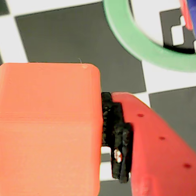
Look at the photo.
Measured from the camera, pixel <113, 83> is 10.8 inches away.
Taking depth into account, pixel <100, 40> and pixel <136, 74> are 2.0 inches apart.
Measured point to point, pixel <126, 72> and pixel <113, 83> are 0.7 inches apart.
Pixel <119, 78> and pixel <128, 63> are 0.7 inches apart.
